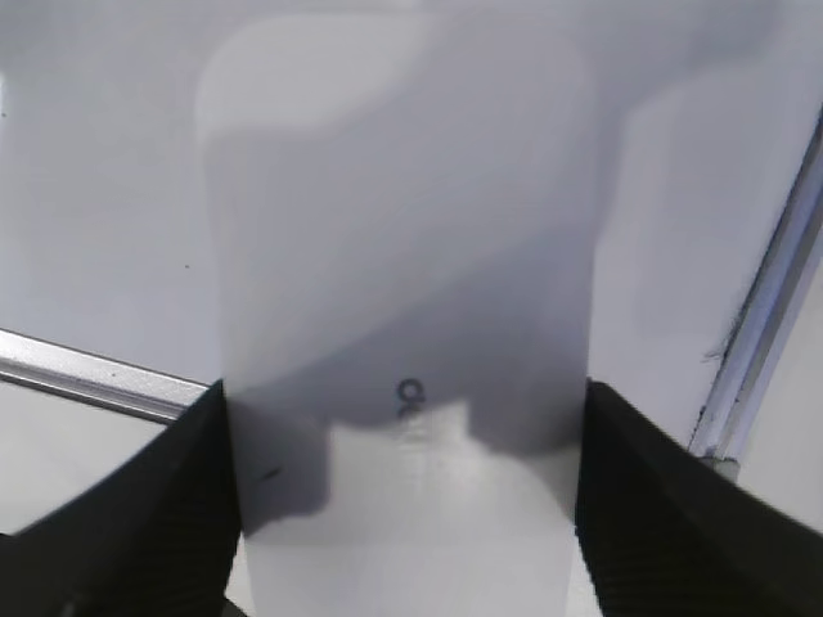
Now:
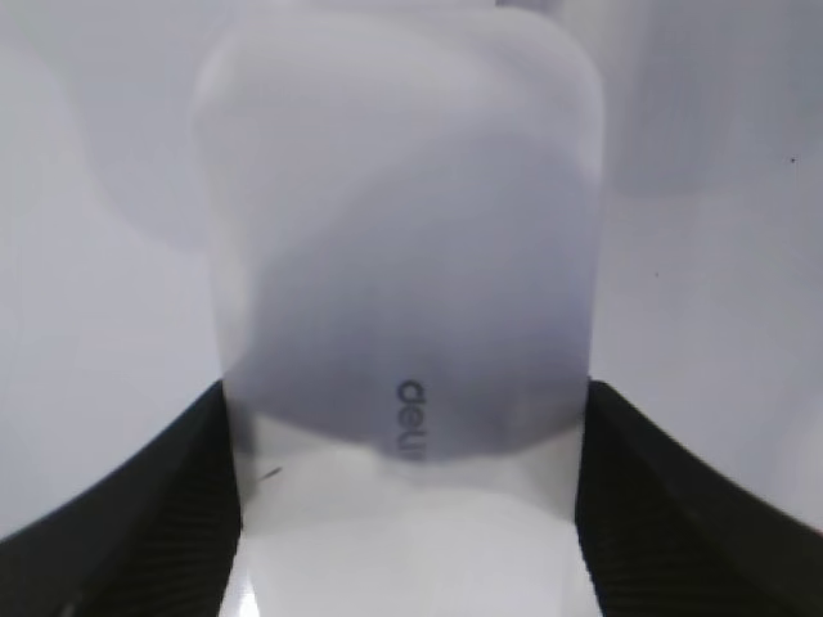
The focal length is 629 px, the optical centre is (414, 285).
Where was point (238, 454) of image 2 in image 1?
on the gripper
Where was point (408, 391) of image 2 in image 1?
moved
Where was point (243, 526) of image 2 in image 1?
moved
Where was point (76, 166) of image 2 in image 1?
out of view
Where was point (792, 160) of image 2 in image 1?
out of view
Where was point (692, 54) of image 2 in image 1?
out of view
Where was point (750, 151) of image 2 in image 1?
out of view
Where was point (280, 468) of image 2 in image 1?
moved
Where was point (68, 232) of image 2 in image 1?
out of view
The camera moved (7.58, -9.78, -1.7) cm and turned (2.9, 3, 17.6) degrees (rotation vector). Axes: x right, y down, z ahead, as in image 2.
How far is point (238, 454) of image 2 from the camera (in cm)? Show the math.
Match in image 1: it moves with the camera, so can't triangulate
Depth ≈ 10.9 cm
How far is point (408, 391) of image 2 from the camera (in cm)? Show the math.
Match in image 1: it moved, so can't triangulate
Depth ≈ 10.7 cm
